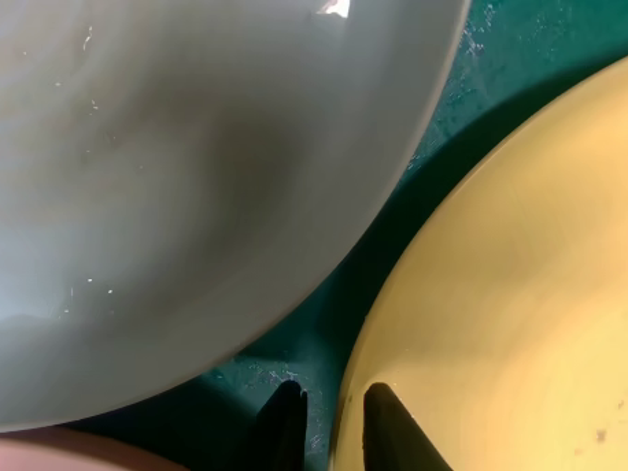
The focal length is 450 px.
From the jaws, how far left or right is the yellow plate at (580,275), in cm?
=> It comes to 6.0 cm to the right.
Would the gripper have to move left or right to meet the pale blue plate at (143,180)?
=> Left, judging by the image.
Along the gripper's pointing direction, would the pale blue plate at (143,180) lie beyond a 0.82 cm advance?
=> Yep.
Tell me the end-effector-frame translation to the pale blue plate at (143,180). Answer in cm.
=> Move the gripper 3.9 cm to the left, 4.4 cm up and 1.9 cm forward.
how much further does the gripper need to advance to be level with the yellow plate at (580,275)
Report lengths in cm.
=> I'd say 2.2 cm.
